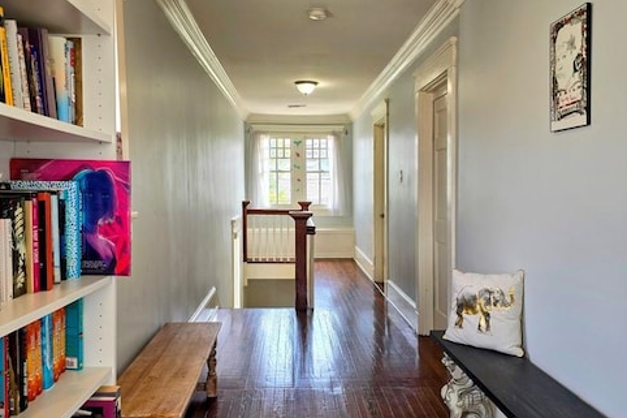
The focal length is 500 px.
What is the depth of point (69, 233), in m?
1.33
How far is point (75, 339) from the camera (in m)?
1.44
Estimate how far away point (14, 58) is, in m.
1.12
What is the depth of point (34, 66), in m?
1.25
